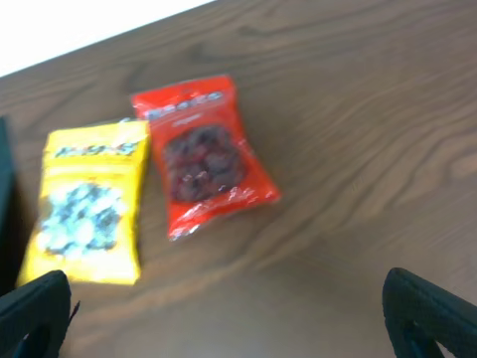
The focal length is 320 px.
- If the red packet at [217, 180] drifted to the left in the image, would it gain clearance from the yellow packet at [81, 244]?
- No.
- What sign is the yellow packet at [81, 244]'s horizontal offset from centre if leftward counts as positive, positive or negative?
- Positive.
